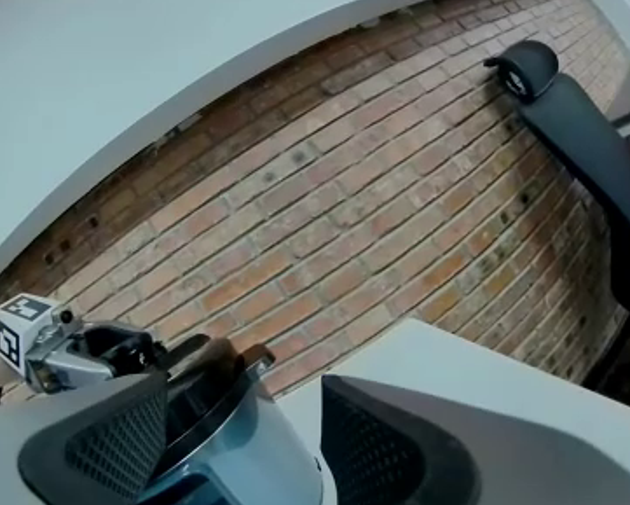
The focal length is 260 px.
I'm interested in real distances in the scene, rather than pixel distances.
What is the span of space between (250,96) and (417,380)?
0.703m

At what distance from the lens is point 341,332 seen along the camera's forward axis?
0.599m

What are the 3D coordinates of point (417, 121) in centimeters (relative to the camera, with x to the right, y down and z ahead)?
(27.9, -33.2, 65.7)

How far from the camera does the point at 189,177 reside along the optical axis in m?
0.568

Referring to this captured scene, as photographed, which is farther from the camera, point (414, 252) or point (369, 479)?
point (414, 252)

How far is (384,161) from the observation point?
2.085ft

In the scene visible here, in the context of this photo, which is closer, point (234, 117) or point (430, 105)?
point (234, 117)

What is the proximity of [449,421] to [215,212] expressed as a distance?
0.584 m

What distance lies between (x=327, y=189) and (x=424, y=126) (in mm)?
321

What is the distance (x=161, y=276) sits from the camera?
547 mm

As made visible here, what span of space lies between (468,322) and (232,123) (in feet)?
2.503

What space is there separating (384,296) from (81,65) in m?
0.937

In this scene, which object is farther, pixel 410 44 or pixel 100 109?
pixel 410 44

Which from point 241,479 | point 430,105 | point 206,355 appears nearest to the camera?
point 241,479

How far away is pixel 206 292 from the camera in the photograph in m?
0.561

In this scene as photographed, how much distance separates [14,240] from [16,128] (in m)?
0.308

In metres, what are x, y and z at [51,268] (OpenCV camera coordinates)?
(-0.720, 0.049, 0.498)

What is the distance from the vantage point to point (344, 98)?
24.90 inches

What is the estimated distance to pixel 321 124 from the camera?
0.620 metres

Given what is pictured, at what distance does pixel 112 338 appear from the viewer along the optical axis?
0.261 meters

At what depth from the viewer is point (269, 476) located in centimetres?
19.3

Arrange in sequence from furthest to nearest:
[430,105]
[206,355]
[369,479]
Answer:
[430,105] → [206,355] → [369,479]

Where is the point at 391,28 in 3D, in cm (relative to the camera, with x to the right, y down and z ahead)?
(27.0, -65.8, 67.1)
